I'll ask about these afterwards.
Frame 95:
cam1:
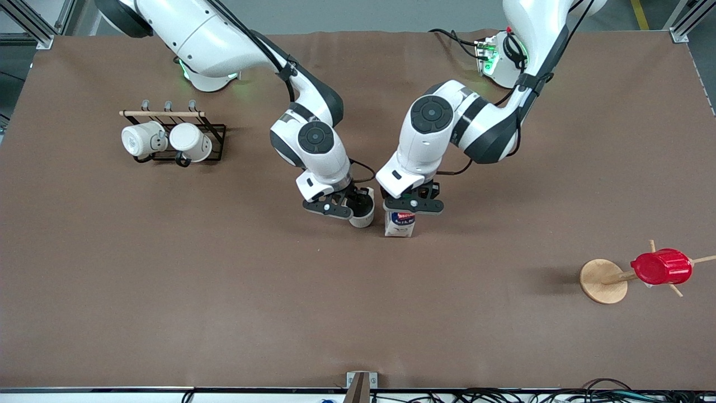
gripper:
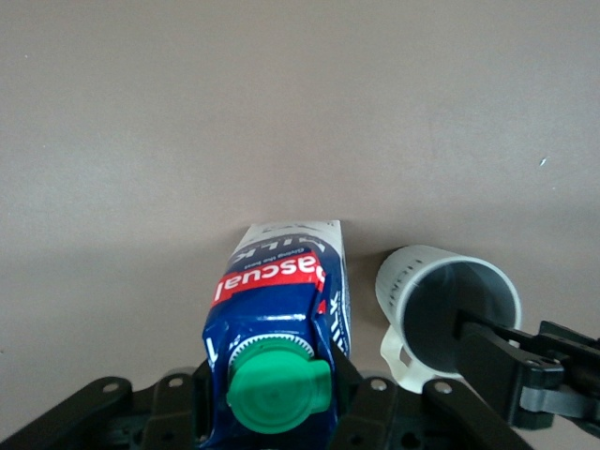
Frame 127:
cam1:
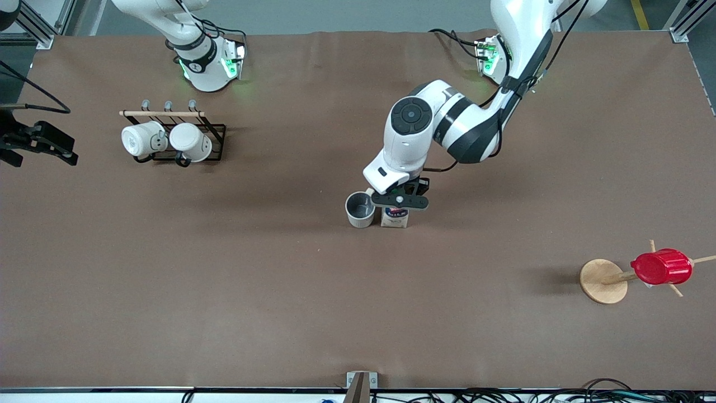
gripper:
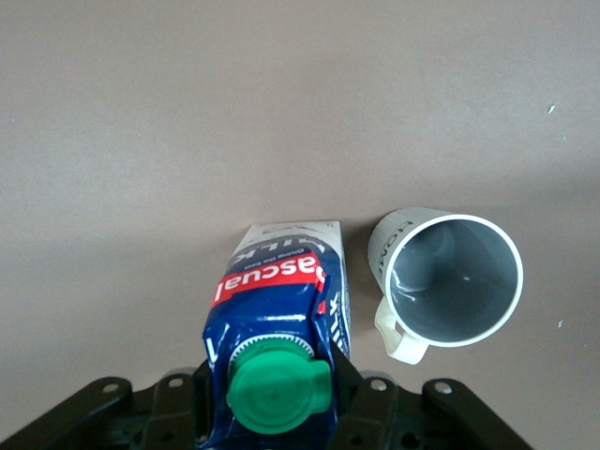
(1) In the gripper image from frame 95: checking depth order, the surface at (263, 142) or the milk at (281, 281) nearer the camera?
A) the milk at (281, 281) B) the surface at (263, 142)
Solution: A
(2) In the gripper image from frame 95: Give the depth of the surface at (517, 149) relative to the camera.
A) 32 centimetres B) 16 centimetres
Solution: A
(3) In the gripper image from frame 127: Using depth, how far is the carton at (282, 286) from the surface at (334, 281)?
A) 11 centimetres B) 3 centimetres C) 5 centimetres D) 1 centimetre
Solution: B
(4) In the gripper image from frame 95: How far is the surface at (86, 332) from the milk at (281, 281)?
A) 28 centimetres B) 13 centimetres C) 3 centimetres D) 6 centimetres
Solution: A
